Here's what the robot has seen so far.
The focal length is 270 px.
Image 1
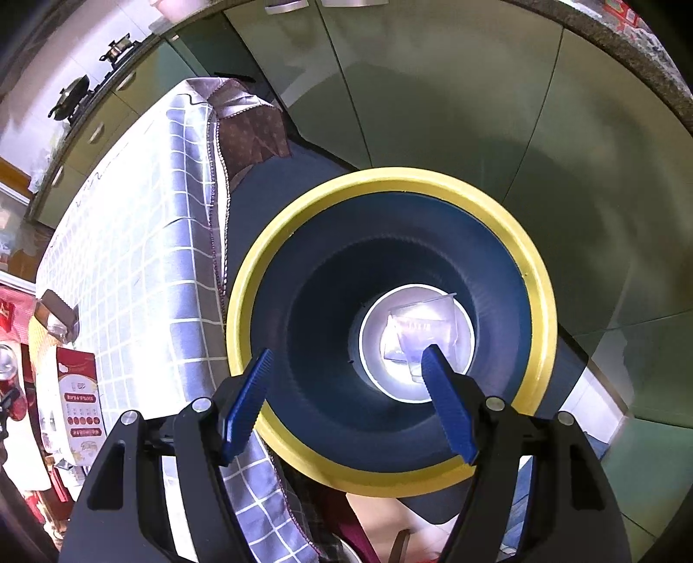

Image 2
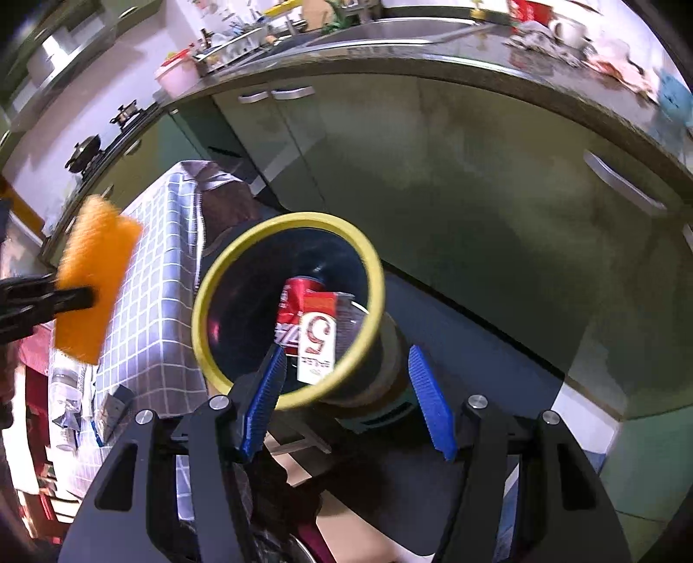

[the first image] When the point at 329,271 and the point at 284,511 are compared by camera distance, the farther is the point at 329,271.
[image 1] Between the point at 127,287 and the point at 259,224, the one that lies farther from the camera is the point at 259,224.
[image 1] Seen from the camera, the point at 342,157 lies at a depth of 91 centimetres.
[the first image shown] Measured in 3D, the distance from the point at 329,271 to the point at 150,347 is 17 centimetres.
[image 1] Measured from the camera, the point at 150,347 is 15 centimetres away.
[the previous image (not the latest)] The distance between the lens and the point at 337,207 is 21 centimetres.
